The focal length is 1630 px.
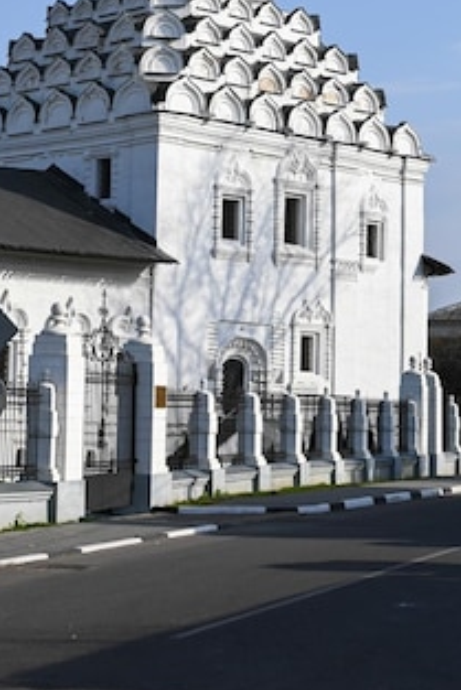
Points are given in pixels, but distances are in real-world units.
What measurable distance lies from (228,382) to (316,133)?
6.89 meters

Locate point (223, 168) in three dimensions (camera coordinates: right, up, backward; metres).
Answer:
(-0.15, 4.09, -37.81)

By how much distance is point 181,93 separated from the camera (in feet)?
122

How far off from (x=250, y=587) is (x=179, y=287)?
23825 millimetres

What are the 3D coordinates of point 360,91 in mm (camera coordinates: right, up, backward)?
(3440, 6686, -42960)

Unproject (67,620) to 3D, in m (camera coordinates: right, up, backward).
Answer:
(-1.09, -1.83, -11.02)

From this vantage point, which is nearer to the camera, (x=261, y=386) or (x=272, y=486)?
(x=272, y=486)

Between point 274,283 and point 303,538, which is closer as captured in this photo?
point 303,538

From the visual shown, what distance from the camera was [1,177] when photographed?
35381mm

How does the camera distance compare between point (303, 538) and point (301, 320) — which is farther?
point (301, 320)

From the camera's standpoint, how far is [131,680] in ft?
28.2

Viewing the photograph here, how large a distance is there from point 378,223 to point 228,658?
1315 inches

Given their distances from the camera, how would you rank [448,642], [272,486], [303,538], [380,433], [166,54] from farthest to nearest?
1. [166,54]
2. [380,433]
3. [272,486]
4. [303,538]
5. [448,642]

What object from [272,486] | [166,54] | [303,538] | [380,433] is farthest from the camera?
[166,54]

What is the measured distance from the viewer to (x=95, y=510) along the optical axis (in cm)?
2078

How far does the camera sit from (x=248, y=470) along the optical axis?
25912mm

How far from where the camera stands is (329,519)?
2159 cm

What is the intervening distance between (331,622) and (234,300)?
27194mm

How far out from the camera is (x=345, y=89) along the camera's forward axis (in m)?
42.8

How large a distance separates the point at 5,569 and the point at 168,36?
2617 centimetres

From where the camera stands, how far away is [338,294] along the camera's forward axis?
40783mm

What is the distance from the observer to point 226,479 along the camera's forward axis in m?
24.9

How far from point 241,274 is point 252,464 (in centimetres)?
1233
